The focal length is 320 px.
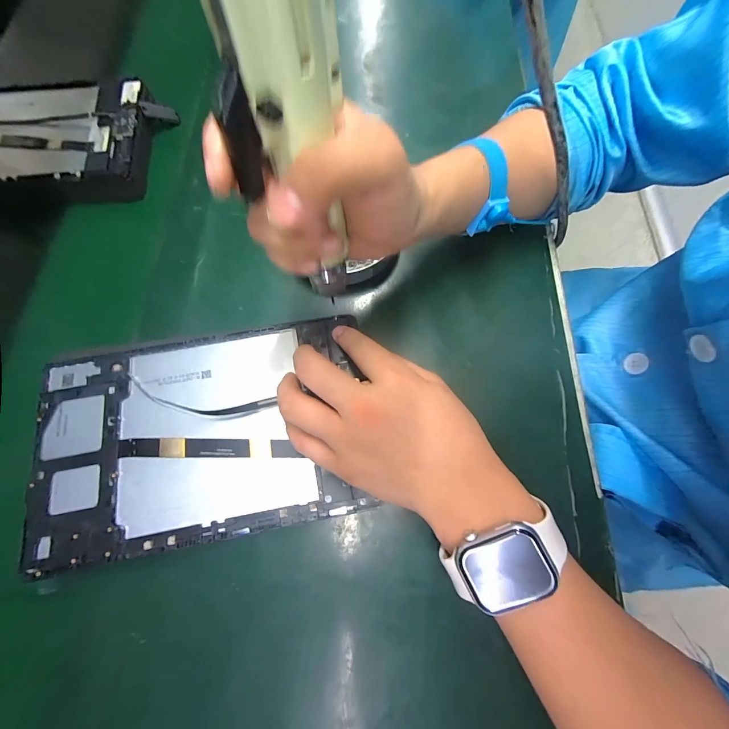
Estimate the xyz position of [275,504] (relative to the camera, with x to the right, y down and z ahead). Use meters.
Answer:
(-0.062, 0.098, 0.223)

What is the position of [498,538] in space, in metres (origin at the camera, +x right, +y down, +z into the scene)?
(0.071, 0.092, 0.168)

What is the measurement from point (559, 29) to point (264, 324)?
33.85 inches

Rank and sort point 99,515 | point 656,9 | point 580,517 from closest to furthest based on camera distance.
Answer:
point 99,515 < point 580,517 < point 656,9

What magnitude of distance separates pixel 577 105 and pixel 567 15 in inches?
25.05

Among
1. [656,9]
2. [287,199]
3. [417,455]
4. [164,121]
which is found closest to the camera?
[287,199]

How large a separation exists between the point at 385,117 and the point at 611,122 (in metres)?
0.239

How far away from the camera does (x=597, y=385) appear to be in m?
0.311

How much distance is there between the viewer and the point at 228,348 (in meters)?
0.260

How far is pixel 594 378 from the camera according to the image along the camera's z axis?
0.315m

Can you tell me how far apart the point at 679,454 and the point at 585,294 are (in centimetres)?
23.0

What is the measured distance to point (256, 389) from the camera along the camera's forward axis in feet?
0.789

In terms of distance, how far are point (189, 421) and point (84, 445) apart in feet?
0.245

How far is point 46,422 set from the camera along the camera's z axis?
23.6 cm

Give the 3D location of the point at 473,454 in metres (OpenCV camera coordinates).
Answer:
(0.067, 0.055, 0.195)

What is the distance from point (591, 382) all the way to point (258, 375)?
0.313 meters

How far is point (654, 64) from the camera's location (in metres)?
0.227

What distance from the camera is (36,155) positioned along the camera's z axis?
1.062ft

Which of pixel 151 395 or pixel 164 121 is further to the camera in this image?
pixel 164 121

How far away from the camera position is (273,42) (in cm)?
10.8

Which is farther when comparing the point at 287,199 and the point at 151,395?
the point at 151,395

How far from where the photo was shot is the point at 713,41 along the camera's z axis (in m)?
0.193

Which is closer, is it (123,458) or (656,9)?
(123,458)
